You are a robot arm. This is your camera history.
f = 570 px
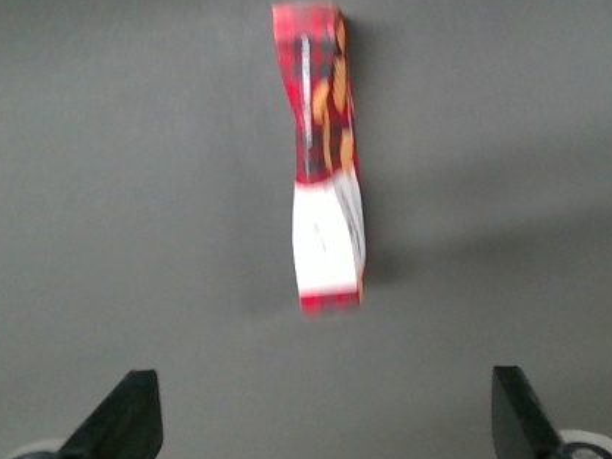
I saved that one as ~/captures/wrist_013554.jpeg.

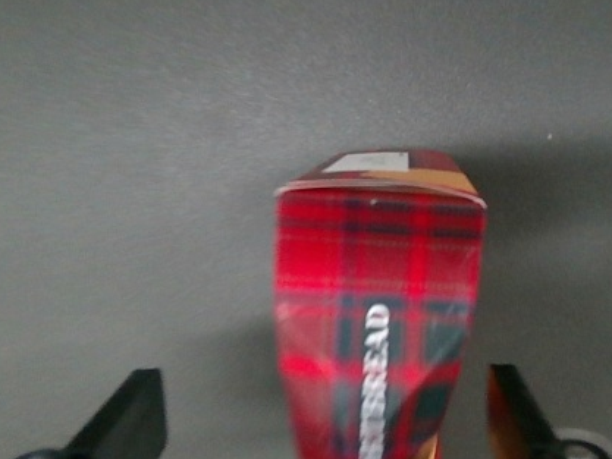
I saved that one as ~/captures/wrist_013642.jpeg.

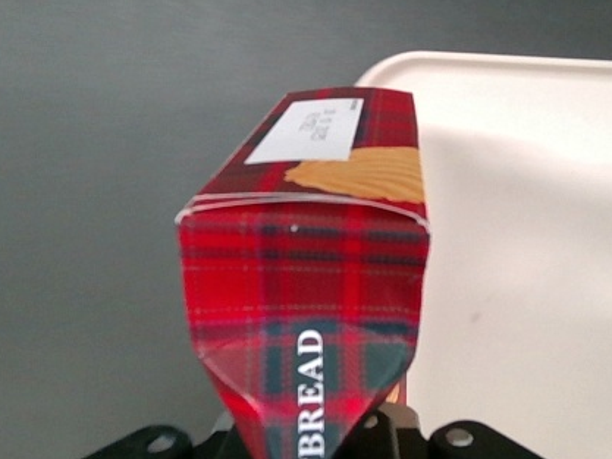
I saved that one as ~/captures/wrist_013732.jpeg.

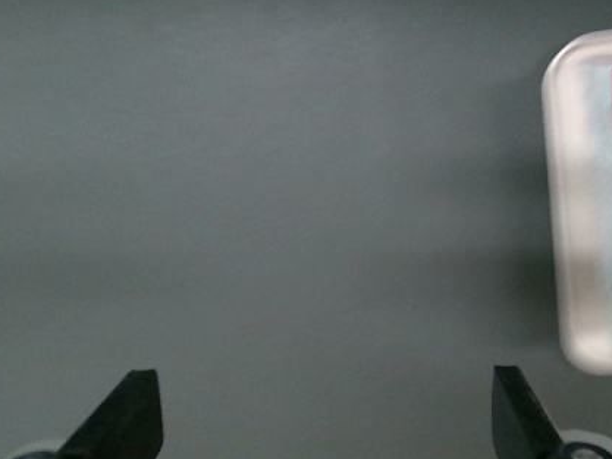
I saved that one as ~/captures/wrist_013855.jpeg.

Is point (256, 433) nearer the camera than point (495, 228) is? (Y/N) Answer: N.
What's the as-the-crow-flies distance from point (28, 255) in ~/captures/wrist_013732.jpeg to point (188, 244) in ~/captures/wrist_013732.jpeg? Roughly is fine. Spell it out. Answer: Twenty-five centimetres.
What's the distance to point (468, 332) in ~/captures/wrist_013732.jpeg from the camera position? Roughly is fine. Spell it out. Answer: Twenty-seven centimetres.
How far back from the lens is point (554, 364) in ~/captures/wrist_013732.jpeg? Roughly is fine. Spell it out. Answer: Twenty-seven centimetres.
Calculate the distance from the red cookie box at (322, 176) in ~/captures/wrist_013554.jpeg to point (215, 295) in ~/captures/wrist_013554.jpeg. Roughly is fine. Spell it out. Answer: Eighteen centimetres.
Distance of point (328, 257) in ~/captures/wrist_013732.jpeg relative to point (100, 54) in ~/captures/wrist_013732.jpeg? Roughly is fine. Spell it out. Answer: Twenty-three centimetres.
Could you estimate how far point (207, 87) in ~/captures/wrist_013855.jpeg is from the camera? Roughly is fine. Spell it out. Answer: Forty-seven centimetres.
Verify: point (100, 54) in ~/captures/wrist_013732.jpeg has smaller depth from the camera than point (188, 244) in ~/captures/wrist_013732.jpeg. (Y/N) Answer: N.
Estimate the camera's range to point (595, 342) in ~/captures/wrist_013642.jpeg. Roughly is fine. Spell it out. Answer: Twenty-one centimetres.
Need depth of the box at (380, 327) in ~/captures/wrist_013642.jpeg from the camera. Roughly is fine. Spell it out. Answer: Eleven centimetres.
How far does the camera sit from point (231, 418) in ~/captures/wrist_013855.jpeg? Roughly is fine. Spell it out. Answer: Fifty-two centimetres.
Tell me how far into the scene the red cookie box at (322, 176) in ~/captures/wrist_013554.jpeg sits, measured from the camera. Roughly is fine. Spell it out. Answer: Thirty-eight centimetres.
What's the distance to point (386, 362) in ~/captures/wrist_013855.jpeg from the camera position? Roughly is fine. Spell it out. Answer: Forty-eight centimetres.
